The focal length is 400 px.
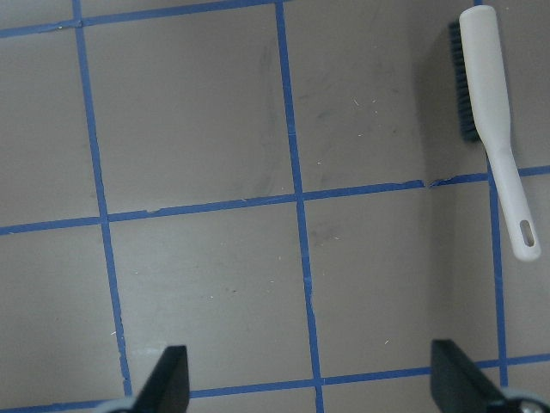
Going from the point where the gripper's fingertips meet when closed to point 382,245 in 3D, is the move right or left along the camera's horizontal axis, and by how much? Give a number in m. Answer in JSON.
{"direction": "right", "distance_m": 0.120}

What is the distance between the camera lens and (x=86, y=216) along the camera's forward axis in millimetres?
496

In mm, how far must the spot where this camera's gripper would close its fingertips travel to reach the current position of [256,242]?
338

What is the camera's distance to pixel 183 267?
0.500 meters

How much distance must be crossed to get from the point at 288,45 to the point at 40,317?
0.460 m

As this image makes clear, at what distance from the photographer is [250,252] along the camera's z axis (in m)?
0.498

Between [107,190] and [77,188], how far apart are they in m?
0.037

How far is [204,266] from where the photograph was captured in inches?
19.67

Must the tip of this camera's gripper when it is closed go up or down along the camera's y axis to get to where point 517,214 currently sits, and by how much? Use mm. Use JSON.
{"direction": "up", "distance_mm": 51}

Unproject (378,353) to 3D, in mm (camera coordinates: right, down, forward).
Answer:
(130, 185, 507)

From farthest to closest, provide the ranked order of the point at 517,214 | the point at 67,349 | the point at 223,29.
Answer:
1. the point at 67,349
2. the point at 223,29
3. the point at 517,214

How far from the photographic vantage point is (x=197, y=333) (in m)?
0.507

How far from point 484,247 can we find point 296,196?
0.242m

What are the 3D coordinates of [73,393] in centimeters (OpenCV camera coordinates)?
(-26.3, 24.1, 51.6)

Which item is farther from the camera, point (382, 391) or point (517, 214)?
point (382, 391)

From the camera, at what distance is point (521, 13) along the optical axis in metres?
0.470

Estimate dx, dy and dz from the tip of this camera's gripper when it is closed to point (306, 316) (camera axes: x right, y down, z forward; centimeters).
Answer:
(2.6, 7.9, 34.3)

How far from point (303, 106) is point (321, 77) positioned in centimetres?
4.0

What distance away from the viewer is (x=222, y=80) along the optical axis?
0.480 m

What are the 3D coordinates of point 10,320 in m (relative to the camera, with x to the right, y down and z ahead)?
(-0.340, 0.144, 0.508)

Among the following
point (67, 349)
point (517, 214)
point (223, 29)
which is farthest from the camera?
point (67, 349)

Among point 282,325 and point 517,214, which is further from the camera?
point 282,325

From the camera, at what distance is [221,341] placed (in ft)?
1.664

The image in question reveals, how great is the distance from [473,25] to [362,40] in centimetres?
11.9

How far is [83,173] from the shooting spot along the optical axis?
491 millimetres

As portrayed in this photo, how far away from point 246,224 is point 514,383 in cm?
39.9
